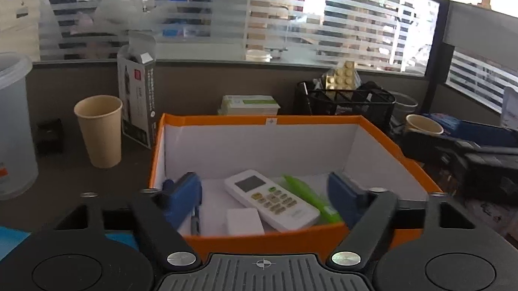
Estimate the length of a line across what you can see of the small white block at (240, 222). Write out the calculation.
Real size ≈ 4.0 cm
Edge pixels: (225, 223), (261, 221)
Size in the image = √((261 − 225)² + (223 − 221)²) = 36 px
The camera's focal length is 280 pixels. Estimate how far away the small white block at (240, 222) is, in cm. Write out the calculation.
Depth = focal length × real size / size in the image = 280 × 4.0 / 36 = 31.1 cm
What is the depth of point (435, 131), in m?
0.45
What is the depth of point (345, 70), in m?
0.56
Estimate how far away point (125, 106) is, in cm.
43.3
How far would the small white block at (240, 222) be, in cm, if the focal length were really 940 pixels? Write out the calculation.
Depth = focal length × real size / size in the image = 940 × 4.0 / 36 = 104.4 cm
